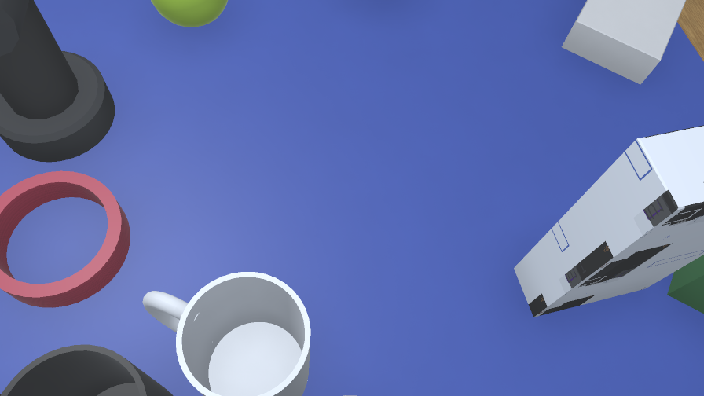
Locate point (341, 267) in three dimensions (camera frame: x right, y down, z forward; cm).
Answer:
(-0.8, 5.1, 42.6)

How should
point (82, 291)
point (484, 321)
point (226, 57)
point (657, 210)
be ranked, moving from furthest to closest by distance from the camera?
point (226, 57)
point (484, 321)
point (82, 291)
point (657, 210)

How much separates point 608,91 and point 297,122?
0.924 ft

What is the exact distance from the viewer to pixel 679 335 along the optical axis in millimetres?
422

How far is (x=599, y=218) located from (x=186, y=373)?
0.233 metres

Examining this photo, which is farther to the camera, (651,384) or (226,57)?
(226,57)

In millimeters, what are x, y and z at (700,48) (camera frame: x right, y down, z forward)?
(991, -426, 1644)

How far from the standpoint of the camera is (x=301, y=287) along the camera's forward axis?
0.417m

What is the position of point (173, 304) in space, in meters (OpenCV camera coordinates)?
(-0.098, 0.058, 0.317)

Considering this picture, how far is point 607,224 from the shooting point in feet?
1.019

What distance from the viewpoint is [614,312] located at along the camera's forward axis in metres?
0.426

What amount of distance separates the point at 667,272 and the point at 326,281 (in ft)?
0.776

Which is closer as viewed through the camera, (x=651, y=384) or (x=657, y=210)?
(x=657, y=210)

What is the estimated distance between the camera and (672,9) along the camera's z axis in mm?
525

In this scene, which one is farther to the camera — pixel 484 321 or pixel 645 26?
pixel 645 26

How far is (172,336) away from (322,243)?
12.3 centimetres

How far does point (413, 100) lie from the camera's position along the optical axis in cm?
50.0

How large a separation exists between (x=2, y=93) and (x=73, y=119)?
1.84 inches

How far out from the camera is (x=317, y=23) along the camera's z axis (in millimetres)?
531

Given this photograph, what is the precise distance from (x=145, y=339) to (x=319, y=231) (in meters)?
0.143

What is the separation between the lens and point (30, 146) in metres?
0.422

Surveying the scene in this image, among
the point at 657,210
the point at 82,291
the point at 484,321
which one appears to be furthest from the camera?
the point at 484,321

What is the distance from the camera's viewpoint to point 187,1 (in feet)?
1.547
